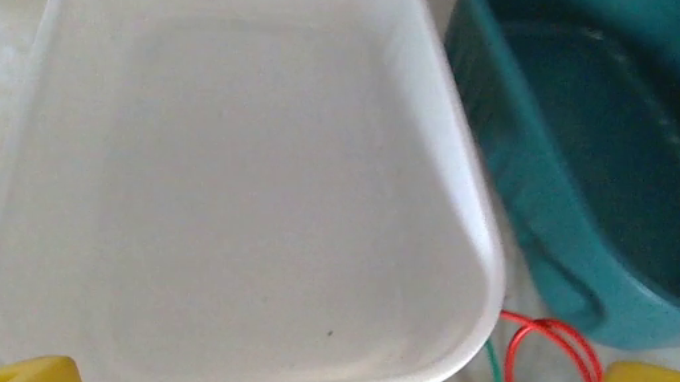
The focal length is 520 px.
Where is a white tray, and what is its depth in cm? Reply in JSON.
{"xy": [240, 219], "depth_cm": 24.0}
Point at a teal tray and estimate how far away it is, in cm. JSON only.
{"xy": [614, 85], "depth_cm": 34.3}
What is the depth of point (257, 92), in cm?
28.4
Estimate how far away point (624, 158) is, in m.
0.307
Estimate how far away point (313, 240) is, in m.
0.241
